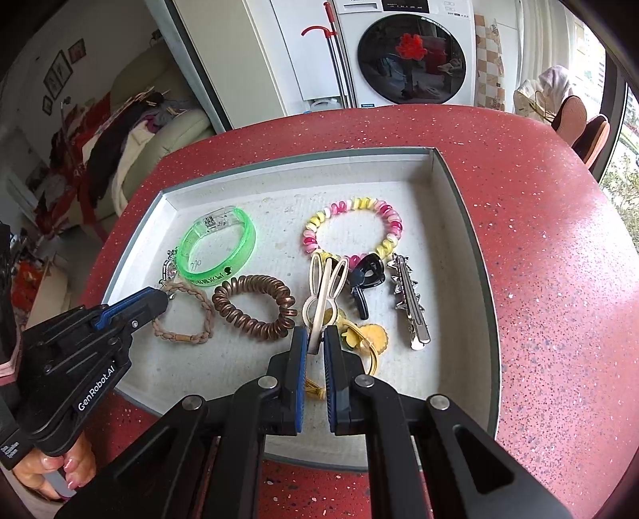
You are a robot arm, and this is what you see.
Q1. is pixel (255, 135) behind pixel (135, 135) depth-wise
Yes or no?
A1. No

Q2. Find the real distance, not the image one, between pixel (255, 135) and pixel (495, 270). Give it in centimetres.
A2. About 35.6 cm

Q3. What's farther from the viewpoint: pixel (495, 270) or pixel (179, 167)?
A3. Pixel (179, 167)

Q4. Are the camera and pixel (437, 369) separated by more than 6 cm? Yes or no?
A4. Yes

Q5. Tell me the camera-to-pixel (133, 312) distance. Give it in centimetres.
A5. About 13.2 cm

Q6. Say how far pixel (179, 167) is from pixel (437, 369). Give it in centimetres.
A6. About 44.9 cm

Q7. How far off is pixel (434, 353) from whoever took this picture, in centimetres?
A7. About 12.2 cm

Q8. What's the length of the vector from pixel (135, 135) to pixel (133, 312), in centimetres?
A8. About 109.4 cm

